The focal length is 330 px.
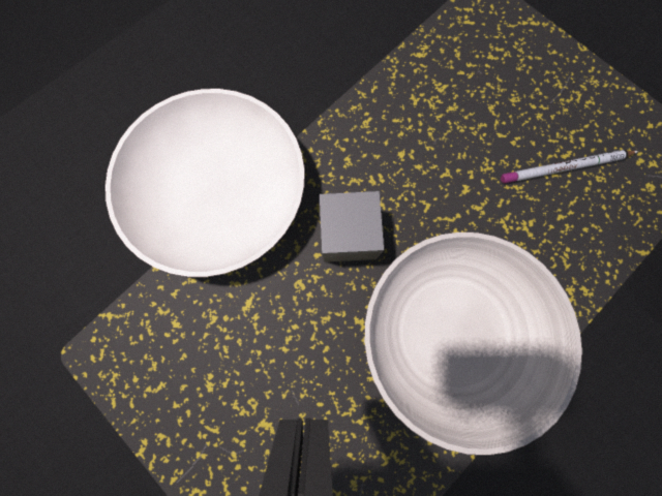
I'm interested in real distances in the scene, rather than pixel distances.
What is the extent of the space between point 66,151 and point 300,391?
25.9 cm

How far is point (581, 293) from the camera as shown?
0.234 meters

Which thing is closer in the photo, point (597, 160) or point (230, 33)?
point (597, 160)

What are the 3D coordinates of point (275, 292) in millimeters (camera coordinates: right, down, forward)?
(-40, 32, 237)

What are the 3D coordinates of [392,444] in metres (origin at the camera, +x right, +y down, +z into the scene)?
(0.041, 0.130, 0.217)

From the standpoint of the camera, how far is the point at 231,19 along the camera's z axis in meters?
0.281

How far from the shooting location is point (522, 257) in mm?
207

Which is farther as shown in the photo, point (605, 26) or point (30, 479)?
point (605, 26)

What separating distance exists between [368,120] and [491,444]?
23.5cm

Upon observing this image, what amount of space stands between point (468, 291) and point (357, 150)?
134 mm

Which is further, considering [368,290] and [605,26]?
[605,26]

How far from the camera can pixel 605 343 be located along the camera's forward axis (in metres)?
0.228

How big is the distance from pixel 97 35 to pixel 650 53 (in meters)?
1.403

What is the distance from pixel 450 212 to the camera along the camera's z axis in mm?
246

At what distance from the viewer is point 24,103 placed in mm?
268

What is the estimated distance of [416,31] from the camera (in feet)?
0.904

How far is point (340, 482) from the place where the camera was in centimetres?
21.4
